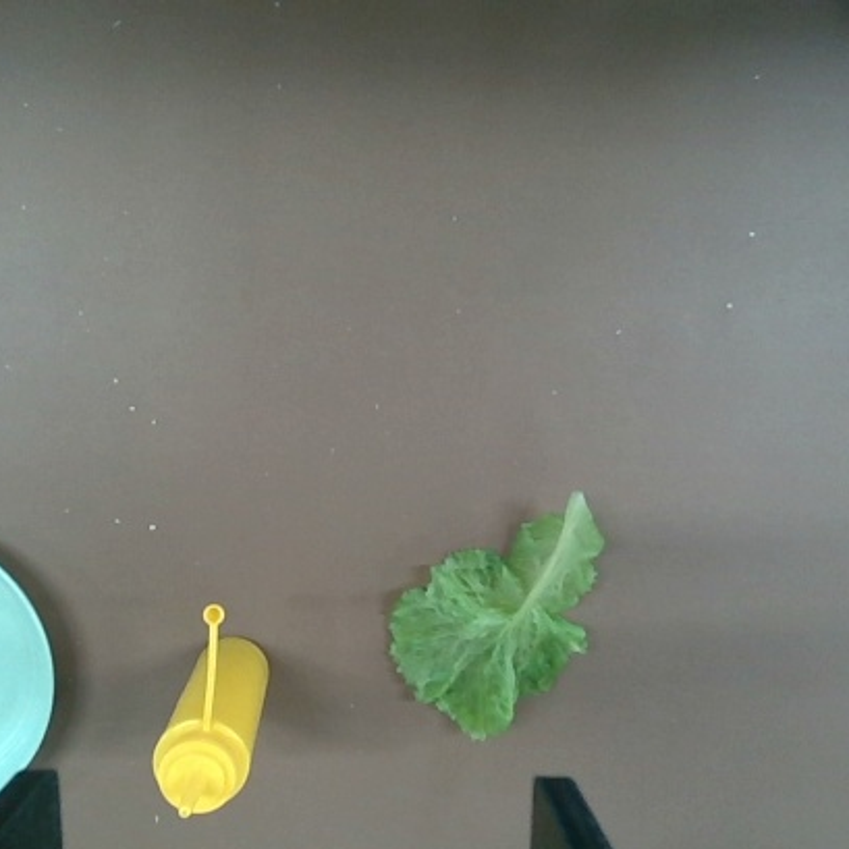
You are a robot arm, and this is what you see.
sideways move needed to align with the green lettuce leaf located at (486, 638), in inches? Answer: Right: 3.9 in
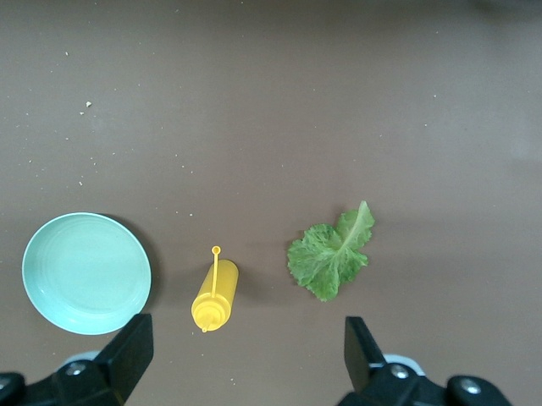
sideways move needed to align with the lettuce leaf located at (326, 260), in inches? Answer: Right: 3.9 in
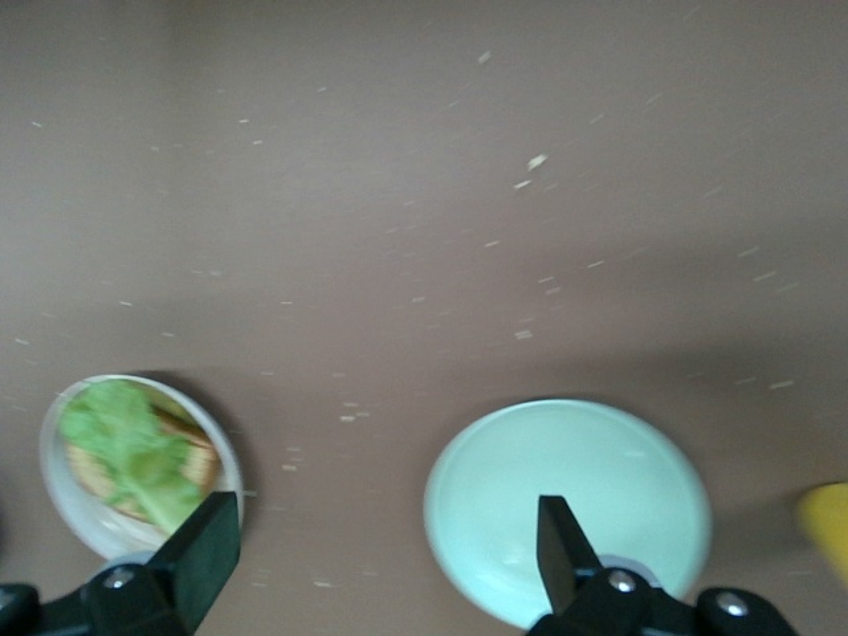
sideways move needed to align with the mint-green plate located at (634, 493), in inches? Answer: Right: 6.6 in
